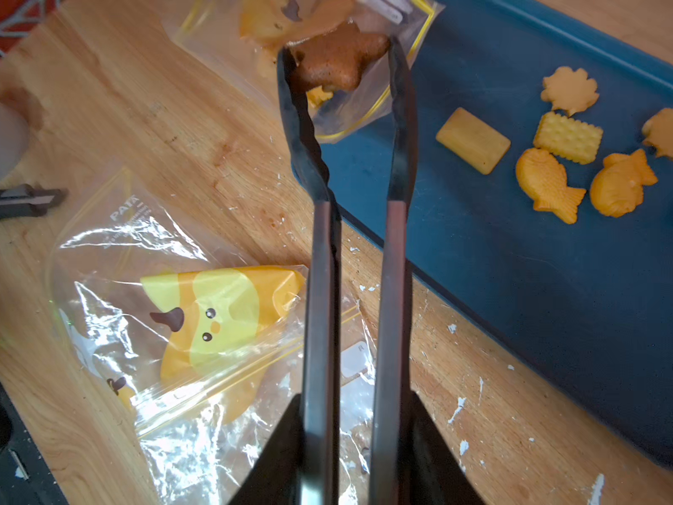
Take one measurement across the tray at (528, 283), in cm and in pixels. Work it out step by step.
Real size ~ 27.2 cm
Edges: (522, 360), (664, 62)
Apparent size = sqrt((664 - 522)**2 + (360 - 62)**2) = 330 px
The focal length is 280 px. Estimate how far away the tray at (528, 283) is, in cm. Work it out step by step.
Distance = focal length * real size / apparent size = 280 * 27.2 / 330 = 23.1 cm
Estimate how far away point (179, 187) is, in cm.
28.5
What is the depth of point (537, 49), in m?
0.270
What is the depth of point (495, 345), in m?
0.225
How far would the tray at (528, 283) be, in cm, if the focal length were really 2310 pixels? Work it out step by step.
Distance = focal length * real size / apparent size = 2310 * 27.2 / 330 = 190.4 cm
